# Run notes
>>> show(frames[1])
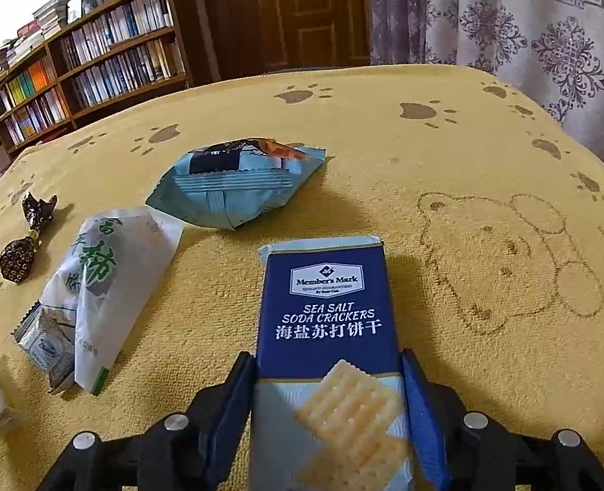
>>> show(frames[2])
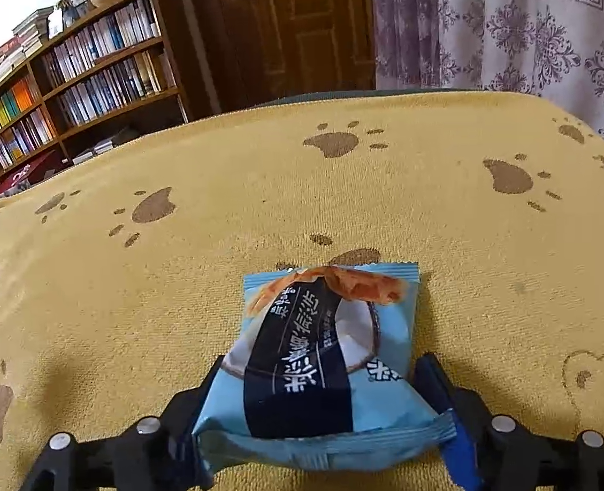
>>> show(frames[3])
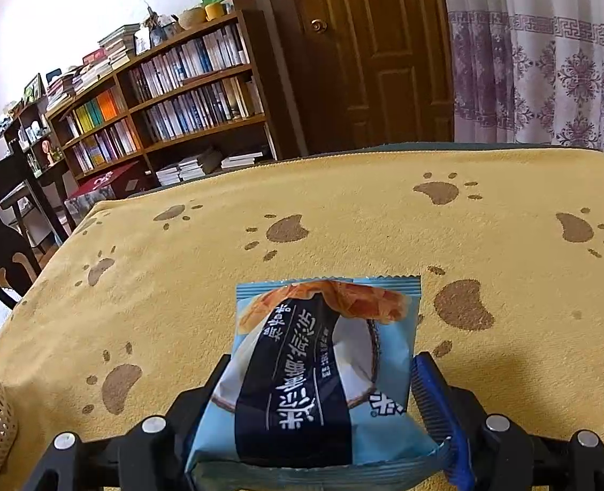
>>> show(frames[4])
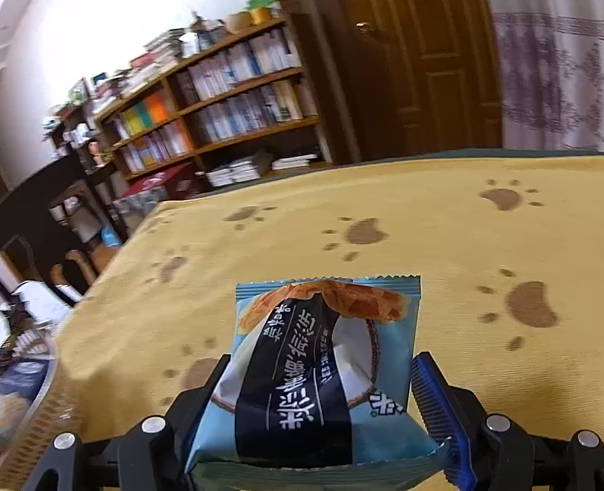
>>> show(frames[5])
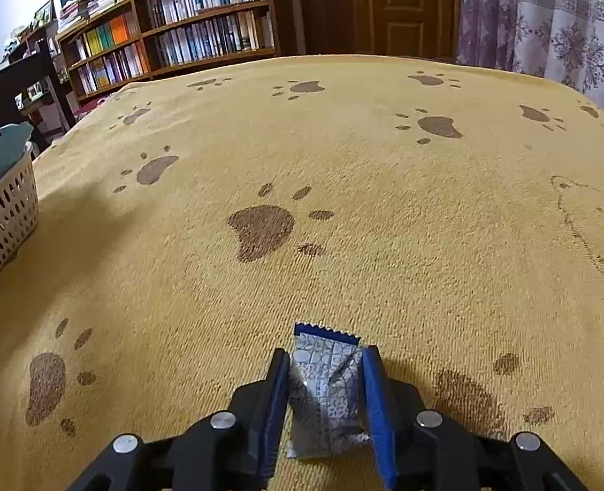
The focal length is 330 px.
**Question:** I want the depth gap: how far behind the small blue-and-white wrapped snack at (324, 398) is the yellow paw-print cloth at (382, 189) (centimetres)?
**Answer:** 10.0 cm

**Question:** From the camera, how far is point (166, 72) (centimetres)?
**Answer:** 163.7 cm

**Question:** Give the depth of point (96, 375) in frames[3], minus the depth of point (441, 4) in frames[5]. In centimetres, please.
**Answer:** -95.1 cm

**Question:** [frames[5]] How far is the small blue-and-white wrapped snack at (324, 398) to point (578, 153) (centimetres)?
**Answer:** 31.3 cm

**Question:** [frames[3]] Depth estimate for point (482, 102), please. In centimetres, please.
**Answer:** 101.7 cm

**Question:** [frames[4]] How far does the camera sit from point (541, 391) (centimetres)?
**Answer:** 13.6 cm

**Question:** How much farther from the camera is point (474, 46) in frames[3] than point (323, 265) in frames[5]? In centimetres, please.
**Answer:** 74.4 cm

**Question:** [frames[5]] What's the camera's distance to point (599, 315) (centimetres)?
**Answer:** 11.3 cm

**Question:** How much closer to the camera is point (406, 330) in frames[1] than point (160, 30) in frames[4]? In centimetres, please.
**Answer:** 148.4 cm

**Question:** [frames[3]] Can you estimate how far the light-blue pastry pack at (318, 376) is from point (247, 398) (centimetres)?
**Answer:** 2.0 cm

